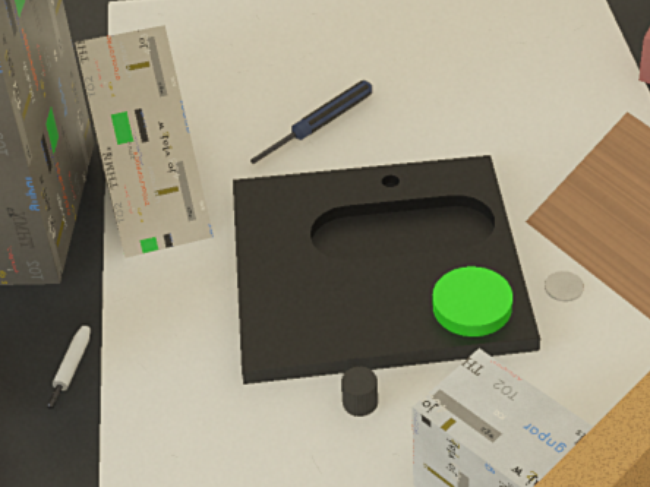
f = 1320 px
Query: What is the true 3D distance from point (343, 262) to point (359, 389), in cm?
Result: Around 9.4 cm
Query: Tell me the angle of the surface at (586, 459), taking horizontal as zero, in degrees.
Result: Around 21°
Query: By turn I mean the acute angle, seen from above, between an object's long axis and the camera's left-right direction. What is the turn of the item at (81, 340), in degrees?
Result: Around 78°
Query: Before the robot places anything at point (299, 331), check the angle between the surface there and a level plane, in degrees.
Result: Around 0°
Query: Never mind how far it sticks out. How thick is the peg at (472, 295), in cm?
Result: Around 4.2 cm
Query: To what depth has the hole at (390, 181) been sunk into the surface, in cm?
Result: Around 0.6 cm
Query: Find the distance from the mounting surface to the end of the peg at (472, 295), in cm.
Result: Around 0.8 cm
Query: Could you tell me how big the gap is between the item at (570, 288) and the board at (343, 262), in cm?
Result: Around 1.2 cm
